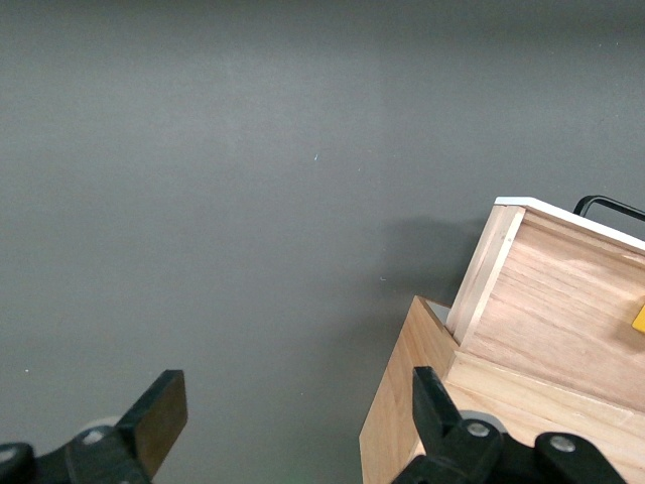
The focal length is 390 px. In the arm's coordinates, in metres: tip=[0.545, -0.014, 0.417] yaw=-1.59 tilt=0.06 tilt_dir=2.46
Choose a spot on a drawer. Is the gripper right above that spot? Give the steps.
Drawer: at (564, 304)
Where the gripper would land: (330, 247)
Gap right in the image: about 0.282 m
Gap up in the image: about -0.055 m
Image right, in the arm's axes = (cos(yaw), sin(yaw)) = (cos(-1.59), sin(-1.59)) = (-0.019, -1.000)
Image up, in the arm's axes = (-sin(yaw), cos(yaw)) = (1.000, -0.019)
Move = gap right * image right + gap up * image up = 0.282 * (-0.019, -1.000) + (-0.055) * (1.000, -0.019) = (-0.060, -0.281) m
New position = tip + move = (0.545, -0.014) + (-0.060, -0.281) = (0.485, -0.295) m
Length of the move = sqrt((-0.060)^2 + (-0.281)^2) = 0.287 m
Lined up (within 0.02 m)? 0.287 >= 0.02, so no
